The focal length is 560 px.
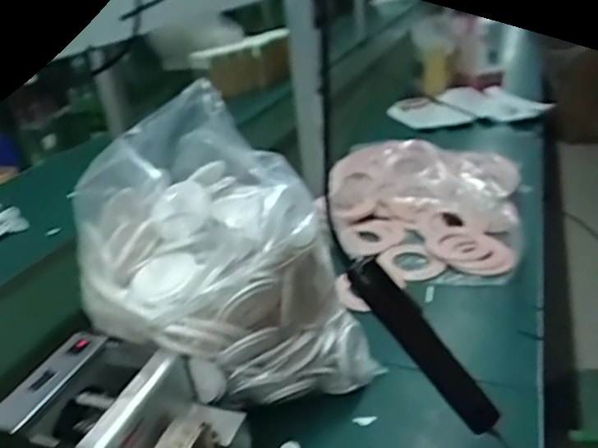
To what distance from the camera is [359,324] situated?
0.65 m

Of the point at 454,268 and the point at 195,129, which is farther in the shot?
the point at 454,268

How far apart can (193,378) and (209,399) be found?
1.28 inches

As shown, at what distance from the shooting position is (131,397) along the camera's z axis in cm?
45.9

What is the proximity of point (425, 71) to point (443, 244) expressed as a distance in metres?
1.13

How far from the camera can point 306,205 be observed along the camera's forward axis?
0.55 m

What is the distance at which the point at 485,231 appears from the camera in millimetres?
902

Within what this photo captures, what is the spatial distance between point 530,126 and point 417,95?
315 mm

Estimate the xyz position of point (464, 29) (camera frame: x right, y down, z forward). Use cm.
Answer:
(47.0, -55.4, 157.9)

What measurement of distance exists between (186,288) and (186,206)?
0.343 feet

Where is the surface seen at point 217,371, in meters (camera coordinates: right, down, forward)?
(-0.078, 0.141, 0.530)

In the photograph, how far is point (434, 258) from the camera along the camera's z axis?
0.88m

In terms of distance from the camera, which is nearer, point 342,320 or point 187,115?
point 187,115

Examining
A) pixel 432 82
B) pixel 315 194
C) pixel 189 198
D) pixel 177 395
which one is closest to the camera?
pixel 177 395

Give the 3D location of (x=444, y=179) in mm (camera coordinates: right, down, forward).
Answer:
(253, -78, 963)

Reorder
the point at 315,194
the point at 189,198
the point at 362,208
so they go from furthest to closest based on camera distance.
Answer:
the point at 315,194 > the point at 362,208 > the point at 189,198

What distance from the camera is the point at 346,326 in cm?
63.8

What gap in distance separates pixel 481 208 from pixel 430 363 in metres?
0.44

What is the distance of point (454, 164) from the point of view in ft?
3.78

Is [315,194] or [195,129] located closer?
[195,129]

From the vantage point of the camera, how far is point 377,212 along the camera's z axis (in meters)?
1.06

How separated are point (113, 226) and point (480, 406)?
1.325 feet

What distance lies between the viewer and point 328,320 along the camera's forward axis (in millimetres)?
614
